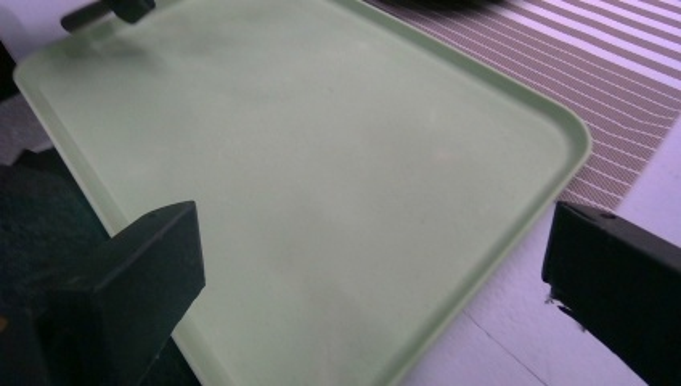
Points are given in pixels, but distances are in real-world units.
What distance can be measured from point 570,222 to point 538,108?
188 mm

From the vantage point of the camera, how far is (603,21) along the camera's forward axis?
30.3cm

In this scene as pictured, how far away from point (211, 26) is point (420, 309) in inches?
11.98

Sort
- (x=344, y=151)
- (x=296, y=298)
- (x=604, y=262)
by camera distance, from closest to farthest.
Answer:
1. (x=604, y=262)
2. (x=296, y=298)
3. (x=344, y=151)

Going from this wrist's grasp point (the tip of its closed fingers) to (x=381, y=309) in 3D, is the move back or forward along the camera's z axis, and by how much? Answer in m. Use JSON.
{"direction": "forward", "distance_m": 0.065}

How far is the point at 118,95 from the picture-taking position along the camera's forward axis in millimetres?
276

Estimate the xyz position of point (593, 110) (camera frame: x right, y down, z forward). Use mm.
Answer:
(182, -60, 247)

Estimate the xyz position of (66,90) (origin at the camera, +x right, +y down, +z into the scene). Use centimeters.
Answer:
(-22.2, -8.4, 28.2)

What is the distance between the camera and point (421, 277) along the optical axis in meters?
0.185

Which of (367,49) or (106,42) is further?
(106,42)

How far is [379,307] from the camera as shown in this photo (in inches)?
6.99

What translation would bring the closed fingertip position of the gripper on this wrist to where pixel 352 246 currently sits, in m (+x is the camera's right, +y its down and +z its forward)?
(-0.001, 0.022, 0.084)

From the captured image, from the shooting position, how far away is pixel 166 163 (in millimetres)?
237

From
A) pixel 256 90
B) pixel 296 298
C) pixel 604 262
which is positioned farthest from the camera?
pixel 256 90

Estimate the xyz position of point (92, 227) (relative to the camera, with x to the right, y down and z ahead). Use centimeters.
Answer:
(-15.8, 2.2, 22.2)

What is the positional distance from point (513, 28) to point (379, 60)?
0.127 meters

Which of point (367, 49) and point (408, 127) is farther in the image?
point (367, 49)

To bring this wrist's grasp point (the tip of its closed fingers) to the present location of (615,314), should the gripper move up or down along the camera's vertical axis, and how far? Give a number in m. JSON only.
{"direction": "down", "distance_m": 0.017}

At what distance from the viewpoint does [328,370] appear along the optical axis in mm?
163

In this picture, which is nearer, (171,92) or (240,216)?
(240,216)

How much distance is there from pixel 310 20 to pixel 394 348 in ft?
0.930

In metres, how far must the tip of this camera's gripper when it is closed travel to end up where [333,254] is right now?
0.087

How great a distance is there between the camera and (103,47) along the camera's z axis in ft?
1.022

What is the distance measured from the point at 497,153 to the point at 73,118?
311mm

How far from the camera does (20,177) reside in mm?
270

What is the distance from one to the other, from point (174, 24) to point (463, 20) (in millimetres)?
267

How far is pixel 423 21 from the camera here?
31.2 centimetres
